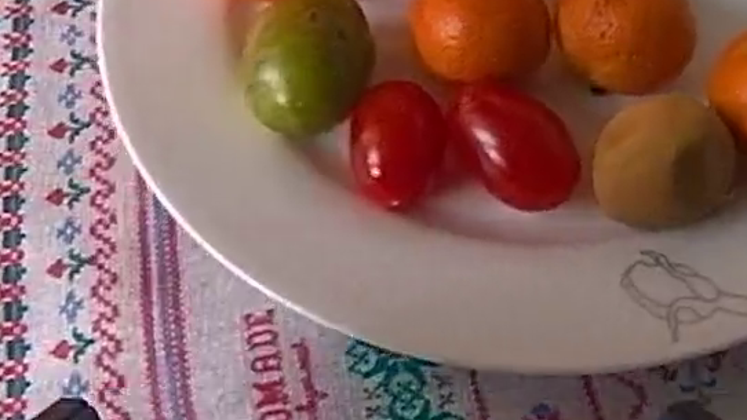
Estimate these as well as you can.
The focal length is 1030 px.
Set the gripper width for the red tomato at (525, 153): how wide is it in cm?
2.0 centimeters.

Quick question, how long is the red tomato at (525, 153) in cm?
2.9 centimeters.

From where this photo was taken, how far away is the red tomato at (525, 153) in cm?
20.2 centimeters.

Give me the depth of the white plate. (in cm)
19.8 centimeters.

